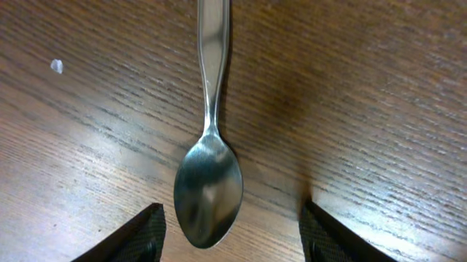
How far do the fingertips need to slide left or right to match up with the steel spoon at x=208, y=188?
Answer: left: 0.9 centimeters
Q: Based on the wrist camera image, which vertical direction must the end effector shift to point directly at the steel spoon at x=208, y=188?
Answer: up
